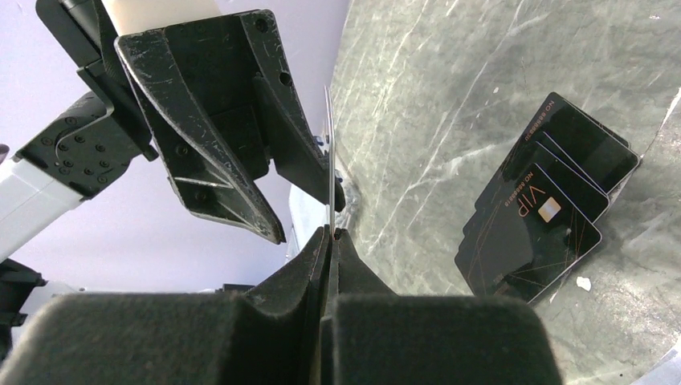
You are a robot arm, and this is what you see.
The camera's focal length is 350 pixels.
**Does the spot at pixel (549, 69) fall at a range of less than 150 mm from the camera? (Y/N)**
N

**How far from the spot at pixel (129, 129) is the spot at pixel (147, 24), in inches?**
4.2 in

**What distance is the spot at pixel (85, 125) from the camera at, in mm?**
247 mm

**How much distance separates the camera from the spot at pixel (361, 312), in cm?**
3.2 cm

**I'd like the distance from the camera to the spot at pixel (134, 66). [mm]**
163 mm

